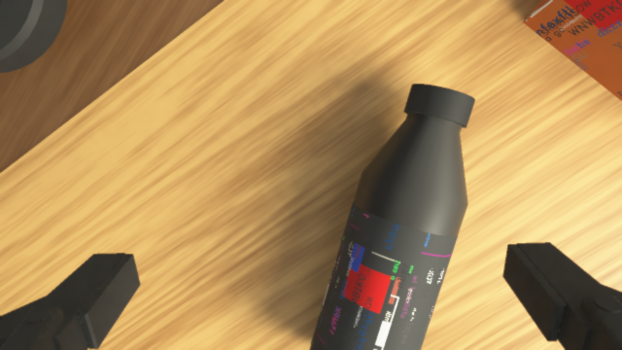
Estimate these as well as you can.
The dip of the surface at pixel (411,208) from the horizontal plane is 8°.
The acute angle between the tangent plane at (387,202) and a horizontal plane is 32°.
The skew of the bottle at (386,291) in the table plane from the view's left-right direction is 74°.
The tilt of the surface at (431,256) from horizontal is 26°.
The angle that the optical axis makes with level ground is 83°.
